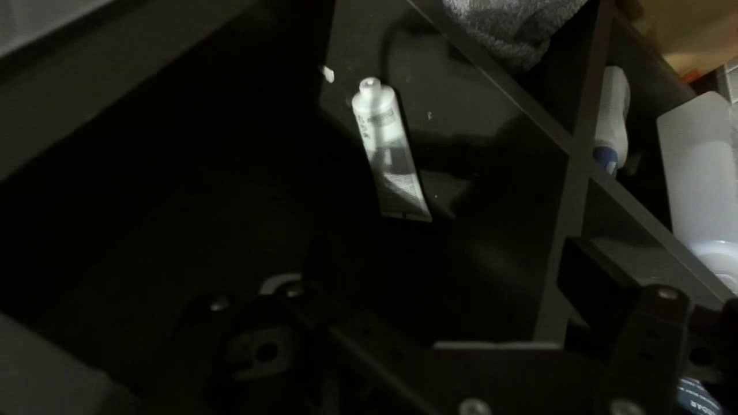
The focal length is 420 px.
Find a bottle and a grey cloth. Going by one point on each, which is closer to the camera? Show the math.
Bottle: at (375, 105), depth ≈ 29.8 cm
Grey cloth: at (514, 25), depth ≈ 40.5 cm
Comparison: 29.8 < 40.5
Answer: bottle
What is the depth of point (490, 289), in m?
0.259
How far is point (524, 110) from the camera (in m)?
0.271
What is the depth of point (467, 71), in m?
0.267
